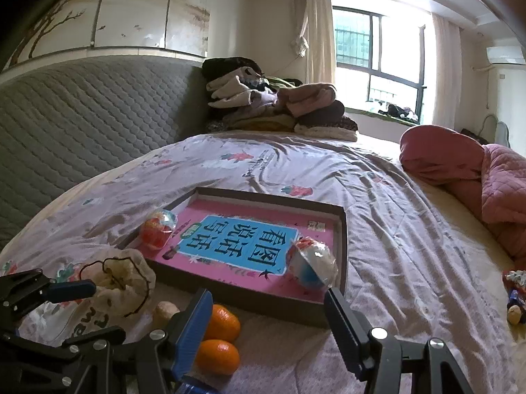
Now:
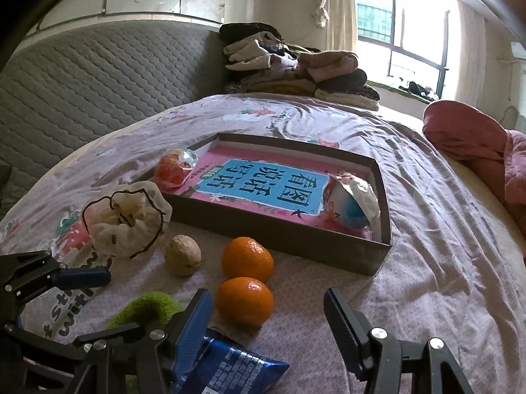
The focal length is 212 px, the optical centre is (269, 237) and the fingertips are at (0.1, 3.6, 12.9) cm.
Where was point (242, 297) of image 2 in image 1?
[214, 354]
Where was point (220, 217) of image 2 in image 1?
[197, 283]
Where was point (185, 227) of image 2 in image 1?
[168, 289]
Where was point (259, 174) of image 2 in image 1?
[233, 233]
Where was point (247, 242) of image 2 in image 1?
[217, 311]
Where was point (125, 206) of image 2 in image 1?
[116, 270]
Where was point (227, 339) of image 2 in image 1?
[204, 385]
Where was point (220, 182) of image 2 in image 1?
[198, 242]
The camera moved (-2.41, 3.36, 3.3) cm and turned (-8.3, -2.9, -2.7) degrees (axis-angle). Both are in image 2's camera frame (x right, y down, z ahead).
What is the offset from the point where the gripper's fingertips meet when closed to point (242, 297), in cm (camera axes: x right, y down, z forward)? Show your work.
Match in image 1: (214, 354)
Lens distortion: too large to triangulate
Depth ≈ 12.7 cm
Right of the camera = (x − centre x) × depth / focal length = (242 − 269) × 12.7 / 212 = -1.6 cm
Down from the camera = (y − centre y) × depth / focal length = (297 − 237) × 12.7 / 212 = 3.6 cm
From the fingertips = (right, down, depth) − fingertips = (-1.6, 3.6, 12.7) − (0.1, 3.6, 12.9) = (-1.7, 0.0, -0.2) cm
Would the fingertips close on that exact spot? yes
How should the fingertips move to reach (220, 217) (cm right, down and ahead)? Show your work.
Match in image 1: (197, 283)
Lens distortion: too large to triangulate
Depth ≈ 19.4 cm
Right of the camera = (x − centre x) × depth / focal length = (220 − 269) × 19.4 / 212 = -4.5 cm
Down from the camera = (y − centre y) × depth / focal length = (217 − 237) × 19.4 / 212 = -1.8 cm
From the fingertips = (right, down, depth) − fingertips = (-4.5, -1.8, 19.4) − (0.1, 3.6, 12.9) = (-4.6, -5.4, 6.5) cm
Would the fingertips close on that exact spot? no
